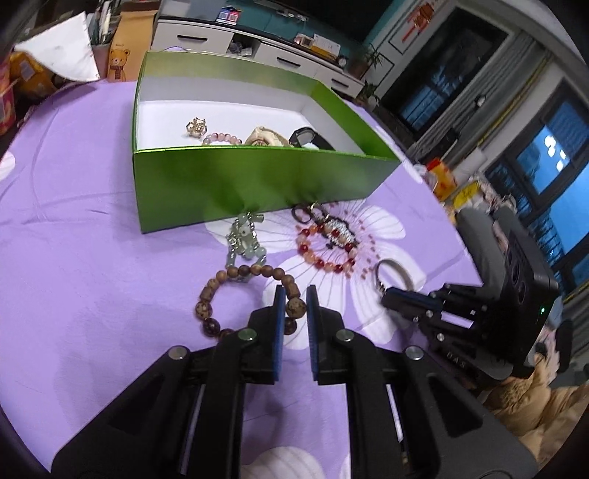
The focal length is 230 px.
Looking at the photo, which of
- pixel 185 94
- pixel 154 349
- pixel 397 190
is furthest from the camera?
pixel 397 190

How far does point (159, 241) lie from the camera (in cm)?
13.9

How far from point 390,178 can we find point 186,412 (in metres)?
0.436

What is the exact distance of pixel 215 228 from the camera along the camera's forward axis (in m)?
0.168

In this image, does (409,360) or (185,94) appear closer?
(409,360)

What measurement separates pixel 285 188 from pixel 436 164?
5.321ft

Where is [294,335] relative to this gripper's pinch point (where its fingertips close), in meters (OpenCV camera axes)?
(0.000, 0.037, 0.020)

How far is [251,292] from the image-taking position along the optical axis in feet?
0.506

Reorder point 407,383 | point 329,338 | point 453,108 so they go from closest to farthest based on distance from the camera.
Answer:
1. point 407,383
2. point 329,338
3. point 453,108

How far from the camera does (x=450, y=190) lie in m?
1.307

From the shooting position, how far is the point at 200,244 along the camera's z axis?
15.5 centimetres

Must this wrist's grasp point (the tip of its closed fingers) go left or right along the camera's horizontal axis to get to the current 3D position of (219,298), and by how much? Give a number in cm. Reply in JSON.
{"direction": "left", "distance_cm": 4.9}

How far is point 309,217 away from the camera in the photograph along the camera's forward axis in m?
0.225

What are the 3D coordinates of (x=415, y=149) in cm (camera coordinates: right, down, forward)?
(134.5, -93.9, 213.0)

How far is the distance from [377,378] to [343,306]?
0.434ft

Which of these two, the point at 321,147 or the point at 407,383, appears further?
the point at 321,147

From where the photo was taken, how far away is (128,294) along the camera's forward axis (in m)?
0.110

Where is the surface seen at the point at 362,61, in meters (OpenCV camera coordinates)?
(0.737, -1.848, 1.833)

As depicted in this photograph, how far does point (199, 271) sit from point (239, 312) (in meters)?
0.039

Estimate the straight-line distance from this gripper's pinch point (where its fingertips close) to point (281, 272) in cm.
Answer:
1.8

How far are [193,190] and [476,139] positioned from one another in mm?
2401

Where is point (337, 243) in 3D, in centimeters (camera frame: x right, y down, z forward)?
(4.2, 0.9, 22.2)

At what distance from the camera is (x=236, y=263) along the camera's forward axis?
6.33 inches

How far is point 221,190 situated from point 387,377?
138 millimetres

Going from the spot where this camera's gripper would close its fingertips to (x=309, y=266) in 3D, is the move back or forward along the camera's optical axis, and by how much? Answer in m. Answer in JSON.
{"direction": "forward", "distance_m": 0.060}

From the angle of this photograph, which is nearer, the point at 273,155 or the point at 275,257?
the point at 273,155

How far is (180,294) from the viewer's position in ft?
0.422
